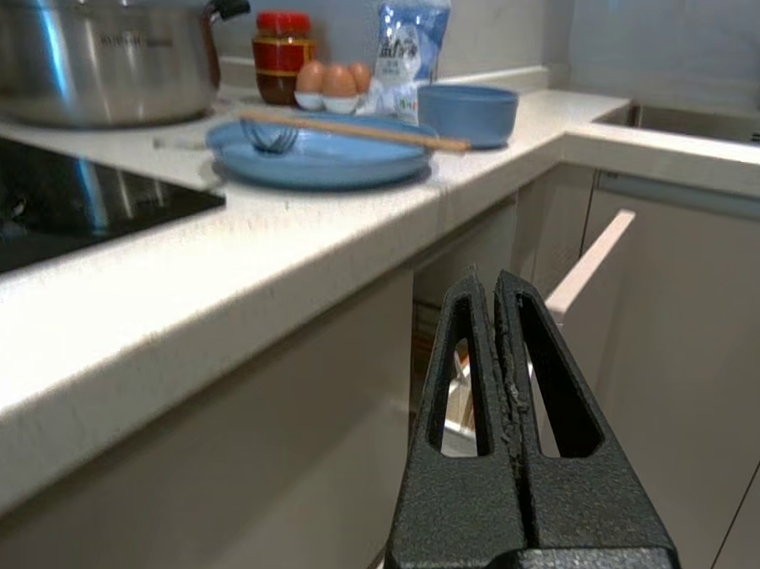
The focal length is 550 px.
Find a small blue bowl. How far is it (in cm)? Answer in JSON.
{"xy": [467, 112], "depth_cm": 56.6}
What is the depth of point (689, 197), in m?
0.70
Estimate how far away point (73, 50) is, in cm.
51.5
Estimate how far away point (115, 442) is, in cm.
26.0
